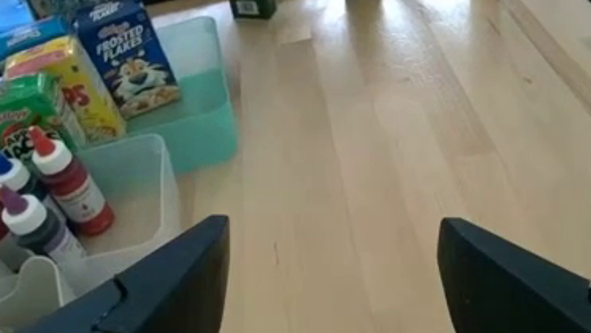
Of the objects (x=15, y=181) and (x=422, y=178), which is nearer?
(x=15, y=181)

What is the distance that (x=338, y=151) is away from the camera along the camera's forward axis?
0.497 metres

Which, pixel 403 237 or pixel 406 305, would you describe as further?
pixel 403 237

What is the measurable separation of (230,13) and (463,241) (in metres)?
0.681

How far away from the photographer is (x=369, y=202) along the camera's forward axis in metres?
0.449

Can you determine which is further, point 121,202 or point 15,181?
point 121,202

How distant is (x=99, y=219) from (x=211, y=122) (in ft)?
0.442

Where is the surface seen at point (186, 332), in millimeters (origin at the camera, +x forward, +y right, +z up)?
(78, -17, -25)

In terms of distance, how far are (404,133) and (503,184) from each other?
0.104m

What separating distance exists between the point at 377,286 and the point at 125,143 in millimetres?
253

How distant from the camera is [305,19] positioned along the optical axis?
67.7 centimetres

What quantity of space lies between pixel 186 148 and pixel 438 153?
237 mm

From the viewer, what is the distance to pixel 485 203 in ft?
1.400

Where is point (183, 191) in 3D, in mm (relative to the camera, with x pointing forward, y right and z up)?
(497, -109, -24)

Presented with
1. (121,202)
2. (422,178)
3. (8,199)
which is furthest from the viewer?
(121,202)

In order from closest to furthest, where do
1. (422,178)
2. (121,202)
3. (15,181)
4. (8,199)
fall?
(8,199)
(15,181)
(422,178)
(121,202)

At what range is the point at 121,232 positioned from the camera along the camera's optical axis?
472 mm

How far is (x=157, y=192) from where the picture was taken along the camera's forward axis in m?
0.499

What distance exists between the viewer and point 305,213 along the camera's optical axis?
452 mm

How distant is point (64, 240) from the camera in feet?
1.304

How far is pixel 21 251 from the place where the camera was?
0.414m

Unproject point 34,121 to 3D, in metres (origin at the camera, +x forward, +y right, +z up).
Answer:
(0.450, -0.233, 0.040)

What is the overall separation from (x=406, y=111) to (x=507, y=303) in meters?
0.454
